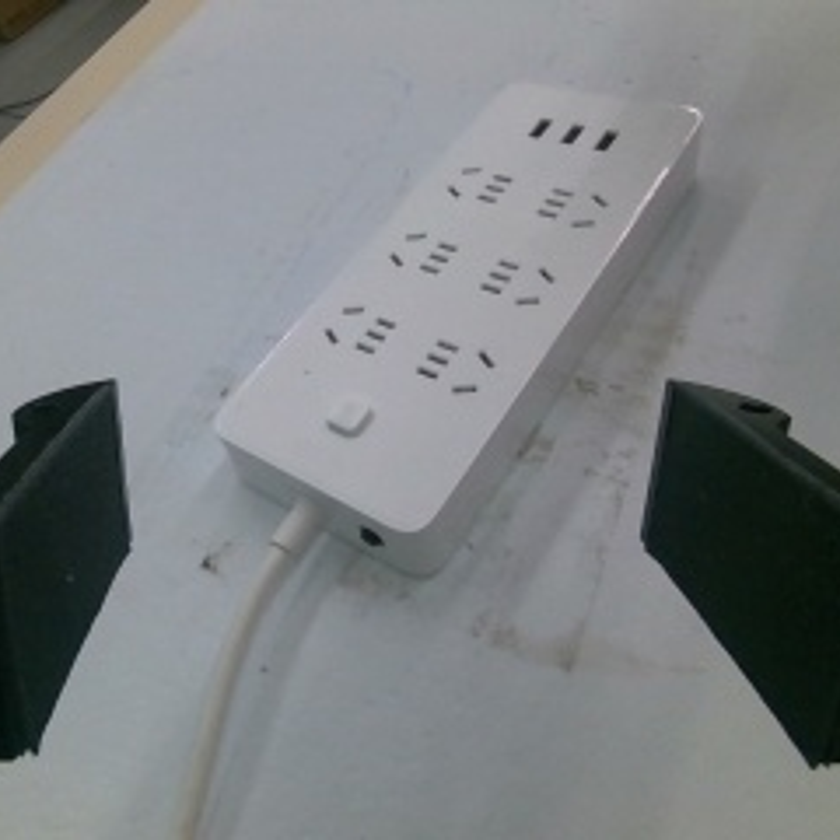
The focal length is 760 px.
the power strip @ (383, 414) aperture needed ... 8.8 cm
